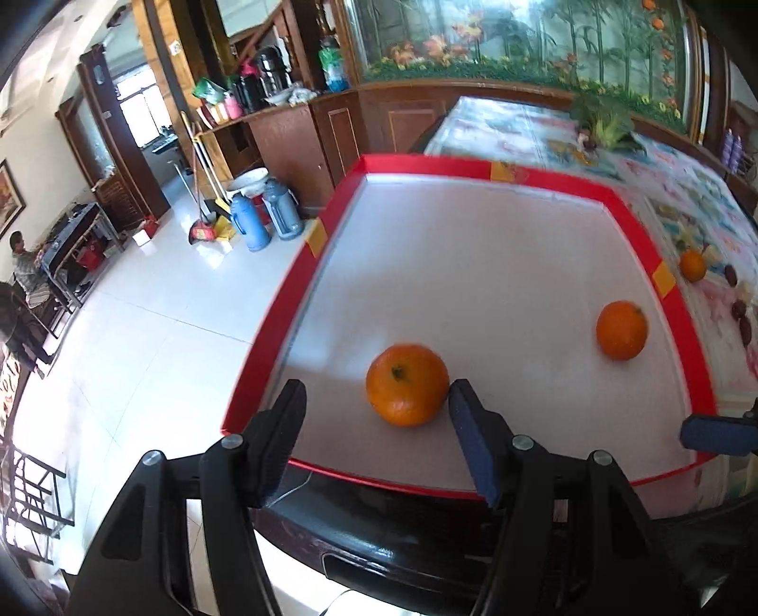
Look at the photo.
Looking at the red-rimmed white tray at (496,266), would the orange at (406,381) have to come closer to the camera or go farther from it to end up there?
Farther.

To drag the orange at (406,381) across to the red-rimmed white tray at (496,266), does it go up or down in the image?
Up.

Is it left or right that the red-rimmed white tray at (496,266) needs to move in order to be horizontally centred in the image?
Left.

Hey, quick question: would the orange at (406,381) be too wide for the gripper if the fingers open to 1.4 cm?
Yes.

